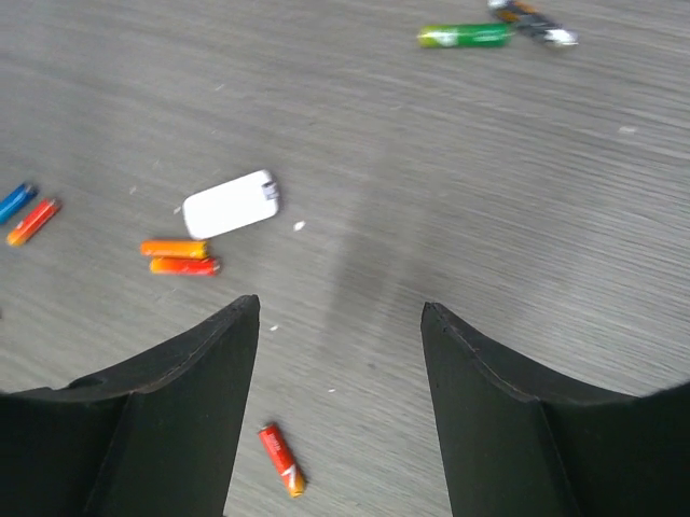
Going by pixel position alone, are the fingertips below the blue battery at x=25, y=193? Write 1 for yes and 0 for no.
1
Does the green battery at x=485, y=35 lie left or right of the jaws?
Right
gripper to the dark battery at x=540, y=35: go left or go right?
Right
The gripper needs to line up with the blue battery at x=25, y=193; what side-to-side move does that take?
Left 0.211 m
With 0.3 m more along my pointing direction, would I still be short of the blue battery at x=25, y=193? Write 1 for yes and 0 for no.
0
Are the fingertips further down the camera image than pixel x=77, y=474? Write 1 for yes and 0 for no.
0
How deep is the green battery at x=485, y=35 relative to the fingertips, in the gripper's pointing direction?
0.132 m
